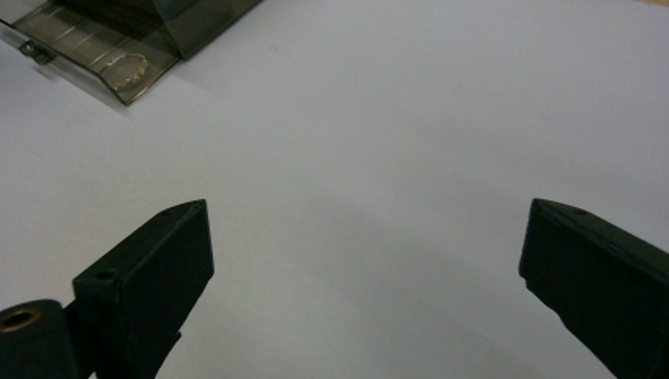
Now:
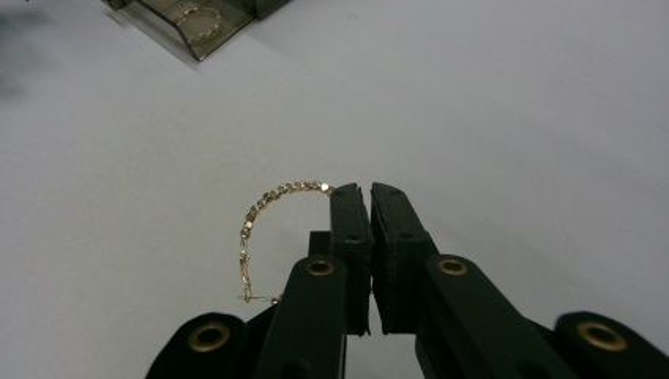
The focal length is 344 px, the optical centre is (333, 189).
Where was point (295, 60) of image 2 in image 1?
[220, 95]
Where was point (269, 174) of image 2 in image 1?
hidden
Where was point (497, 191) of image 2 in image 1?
[410, 196]
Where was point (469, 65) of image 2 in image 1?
[381, 82]
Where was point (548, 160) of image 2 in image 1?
[454, 161]
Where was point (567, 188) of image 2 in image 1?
[472, 185]
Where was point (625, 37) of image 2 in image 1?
[515, 43]
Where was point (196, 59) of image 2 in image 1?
[124, 103]
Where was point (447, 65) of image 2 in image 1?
[361, 84]
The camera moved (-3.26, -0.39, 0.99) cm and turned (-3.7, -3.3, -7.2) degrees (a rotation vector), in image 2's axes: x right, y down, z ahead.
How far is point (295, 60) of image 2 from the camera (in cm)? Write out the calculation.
Same point in image 1: (220, 95)
Lens distortion: small
Corrected for the turn = (220, 95) rotated by (3.7, 3.3, 7.2) degrees = (253, 60)
Disparity in x = 253 - 295 = -42 px
Pixels from centre = 253 - 333 = -80 px
Depth = (focal length * move right - pixels from centre * move ahead) / disparity = (344 * (-3.26) - (-80) * 0.99) / (-42) = (-1121.44 - (-79.2)) / (-42) = -1042.24 / (-42) = 24.8 cm
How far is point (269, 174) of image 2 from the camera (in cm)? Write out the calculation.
Same point in image 1: hidden, so can't triangulate
Estimated depth ~ 20.1 cm
